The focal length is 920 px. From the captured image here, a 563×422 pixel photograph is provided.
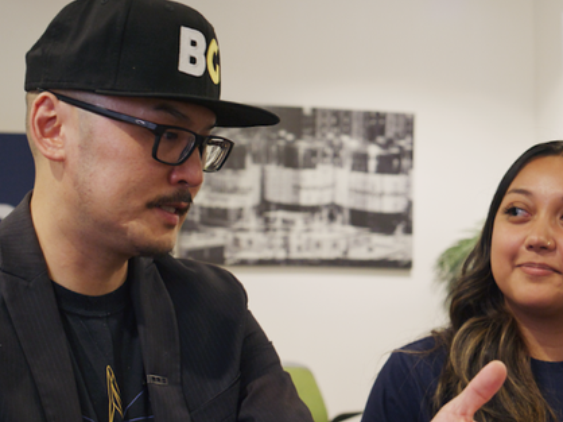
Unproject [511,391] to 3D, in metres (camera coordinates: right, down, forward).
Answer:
(0.44, 0.34, 1.72)

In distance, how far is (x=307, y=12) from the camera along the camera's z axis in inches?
230

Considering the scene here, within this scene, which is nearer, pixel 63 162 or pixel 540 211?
pixel 63 162

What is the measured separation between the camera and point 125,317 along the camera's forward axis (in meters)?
1.51

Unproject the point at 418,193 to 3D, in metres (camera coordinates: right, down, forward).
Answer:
(0.86, -0.11, 5.80)

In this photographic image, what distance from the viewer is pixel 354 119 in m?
5.77

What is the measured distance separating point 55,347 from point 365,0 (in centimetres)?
488

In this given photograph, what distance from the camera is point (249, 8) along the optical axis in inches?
228

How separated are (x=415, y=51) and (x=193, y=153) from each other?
4.61 metres

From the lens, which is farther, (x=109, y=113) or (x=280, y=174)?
(x=280, y=174)

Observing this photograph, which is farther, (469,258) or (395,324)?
(395,324)

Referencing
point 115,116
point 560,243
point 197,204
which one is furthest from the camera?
point 197,204

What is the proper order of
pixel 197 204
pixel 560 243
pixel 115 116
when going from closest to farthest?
pixel 115 116 < pixel 560 243 < pixel 197 204

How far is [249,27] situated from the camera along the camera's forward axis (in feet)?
18.9

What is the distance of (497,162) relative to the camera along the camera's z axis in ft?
19.4

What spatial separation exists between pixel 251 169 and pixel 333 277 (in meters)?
0.82

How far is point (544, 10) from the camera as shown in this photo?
5921 mm

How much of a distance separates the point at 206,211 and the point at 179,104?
13.5 feet

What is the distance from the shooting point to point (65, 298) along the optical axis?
4.82 feet

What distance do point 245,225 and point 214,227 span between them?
0.18m

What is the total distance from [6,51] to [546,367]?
176 inches

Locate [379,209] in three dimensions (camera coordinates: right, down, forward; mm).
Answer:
(606, -9, 5717)

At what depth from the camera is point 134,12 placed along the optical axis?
4.70 feet
